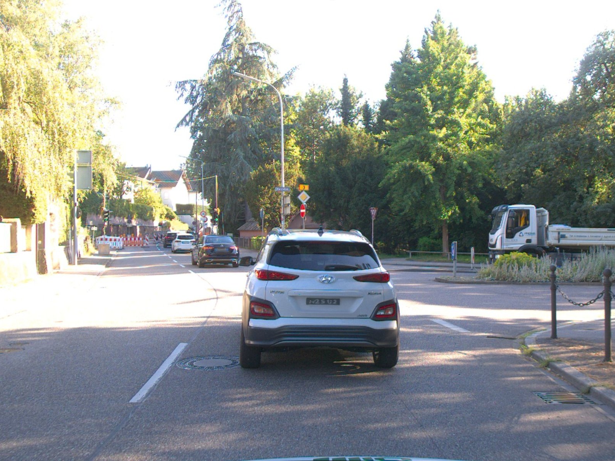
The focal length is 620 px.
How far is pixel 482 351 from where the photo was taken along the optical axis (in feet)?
27.2

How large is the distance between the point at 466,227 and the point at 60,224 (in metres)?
29.6

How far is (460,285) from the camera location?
19359 mm

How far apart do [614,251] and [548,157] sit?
13.8 meters

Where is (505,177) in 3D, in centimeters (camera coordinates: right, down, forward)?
(1147, -293, 3562)

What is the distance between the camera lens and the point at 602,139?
32873mm

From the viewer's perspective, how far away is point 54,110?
53.1 ft

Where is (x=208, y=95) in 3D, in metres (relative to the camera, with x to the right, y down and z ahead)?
(-10.51, -13.77, 66.71)

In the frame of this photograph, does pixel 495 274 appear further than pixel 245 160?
No

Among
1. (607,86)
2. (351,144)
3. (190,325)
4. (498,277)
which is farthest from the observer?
(351,144)

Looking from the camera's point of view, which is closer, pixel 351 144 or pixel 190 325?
pixel 190 325

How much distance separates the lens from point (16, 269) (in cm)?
1839

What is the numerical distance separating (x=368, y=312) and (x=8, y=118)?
12.3 m

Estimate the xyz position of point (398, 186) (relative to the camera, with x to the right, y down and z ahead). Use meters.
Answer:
(5.70, -2.60, 38.74)

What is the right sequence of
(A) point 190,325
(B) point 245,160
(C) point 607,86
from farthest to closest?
(B) point 245,160 → (C) point 607,86 → (A) point 190,325

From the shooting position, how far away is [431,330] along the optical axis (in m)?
10.2

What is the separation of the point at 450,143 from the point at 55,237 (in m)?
23.3

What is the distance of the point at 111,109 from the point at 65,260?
11.4m

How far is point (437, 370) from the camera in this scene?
22.7 feet

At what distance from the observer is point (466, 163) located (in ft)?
121

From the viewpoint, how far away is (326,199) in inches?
1643

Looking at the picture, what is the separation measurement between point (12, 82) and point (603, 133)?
96.6 feet

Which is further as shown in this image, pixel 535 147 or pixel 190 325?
pixel 535 147
